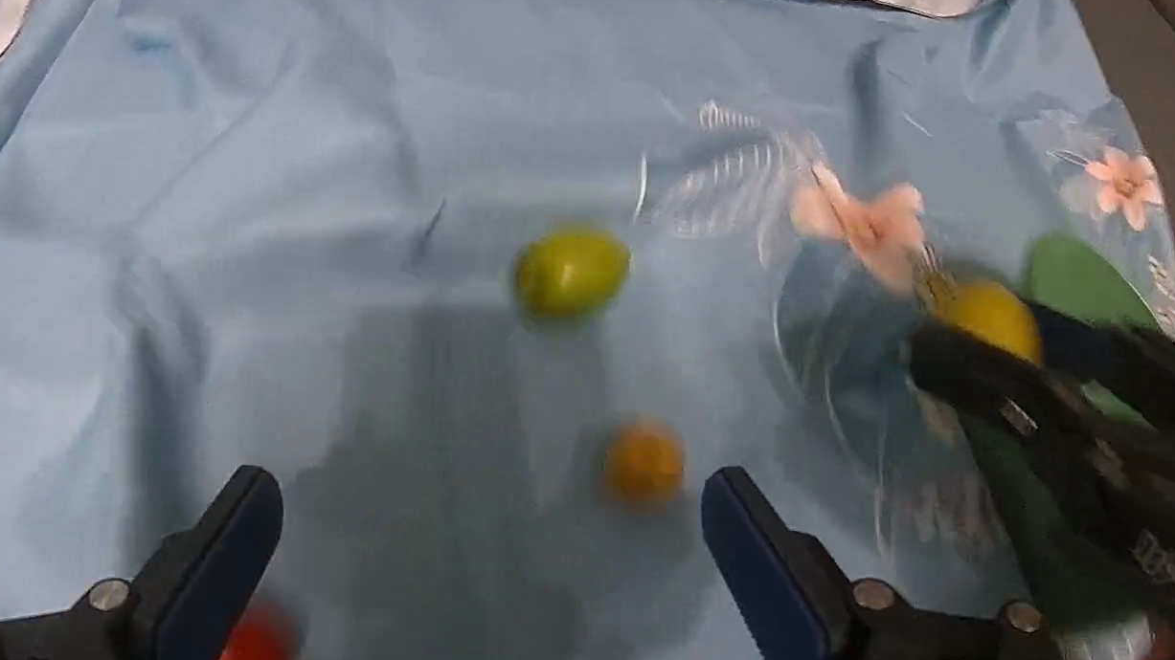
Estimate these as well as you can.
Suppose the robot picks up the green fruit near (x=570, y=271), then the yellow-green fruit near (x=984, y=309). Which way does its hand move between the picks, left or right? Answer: right
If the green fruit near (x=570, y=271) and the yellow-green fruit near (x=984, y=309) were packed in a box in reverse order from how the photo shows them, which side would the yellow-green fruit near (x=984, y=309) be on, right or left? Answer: left
